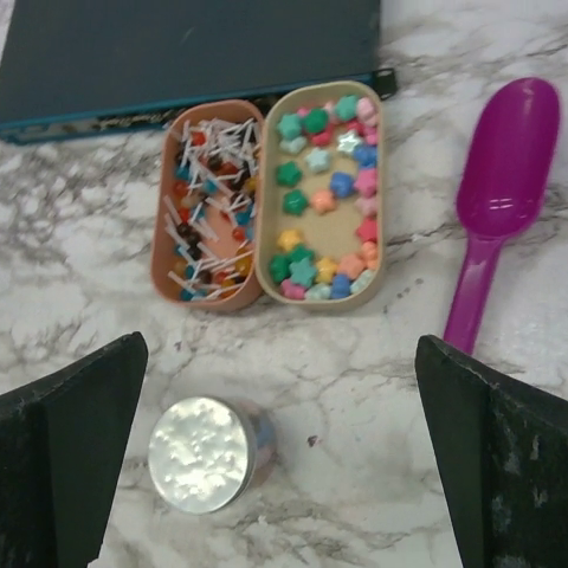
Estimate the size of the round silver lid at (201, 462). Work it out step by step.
Actual size ≈ 8.0 cm
Endpoints: (178, 403), (220, 508)
Apparent size = √((220 − 178)² + (508 − 403)²) = 113 px
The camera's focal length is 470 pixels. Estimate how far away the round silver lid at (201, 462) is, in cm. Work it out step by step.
Depth = focal length × actual size ÷ apparent size = 470 × 8.0 ÷ 113 = 33.3 cm
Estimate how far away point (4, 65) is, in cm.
53.7
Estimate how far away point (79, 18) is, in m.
0.512
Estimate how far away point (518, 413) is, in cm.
8.3
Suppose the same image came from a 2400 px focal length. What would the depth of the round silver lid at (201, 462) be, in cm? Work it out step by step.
Depth = focal length × actual size ÷ apparent size = 2400 × 8.0 ÷ 113 = 169.9 cm
